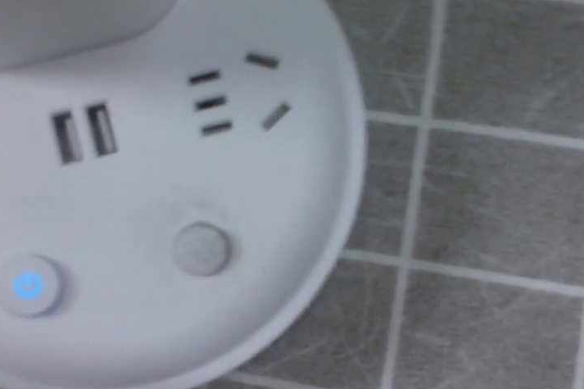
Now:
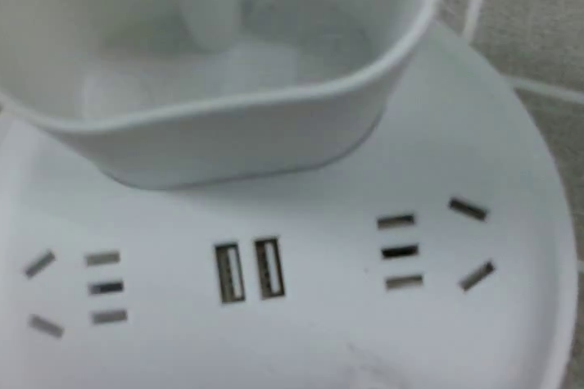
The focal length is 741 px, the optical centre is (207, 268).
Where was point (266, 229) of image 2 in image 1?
[95, 97]
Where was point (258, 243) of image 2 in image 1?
[89, 110]
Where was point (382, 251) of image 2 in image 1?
[196, 104]
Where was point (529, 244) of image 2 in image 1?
[318, 84]
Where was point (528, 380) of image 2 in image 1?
[328, 201]
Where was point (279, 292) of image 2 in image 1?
[112, 150]
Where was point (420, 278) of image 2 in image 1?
[229, 123]
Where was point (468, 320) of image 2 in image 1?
[273, 154]
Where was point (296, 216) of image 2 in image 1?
[120, 82]
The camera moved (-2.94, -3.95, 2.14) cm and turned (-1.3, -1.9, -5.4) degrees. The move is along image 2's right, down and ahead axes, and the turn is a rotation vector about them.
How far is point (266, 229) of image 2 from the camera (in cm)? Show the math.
Same point in image 1: (95, 97)
Lens distortion: small
Without the rotation = (95, 97) rotated by (1.3, 1.9, 5.4) degrees = (137, 71)
Disparity in y = 71 - 229 = -158 px
Pixels from centre = 71 - 268 = -197 px
Depth = (focal length · move down - pixels from centre · move ahead) / disparity = (741 · (-3.95) - (-197) · 2.14) / (-158) = (-2926.95 - (-421.58)) / (-158) = -2505.37 / (-158) = 15.9 cm
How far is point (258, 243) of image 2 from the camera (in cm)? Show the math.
Same point in image 1: (89, 110)
Lens distortion: small
Without the rotation = (89, 110) rotated by (1.3, 1.9, 5.4) degrees = (130, 84)
Disparity in y = 84 - 243 = -159 px
Pixels from centre = 84 - 268 = -184 px
Depth = (focal length · move down - pixels from centre · move ahead) / disparity = (741 · (-3.95) - (-184) · 2.14) / (-159) = (-2926.95 - (-393.76)) / (-159) = -2533.19 / (-159) = 15.9 cm
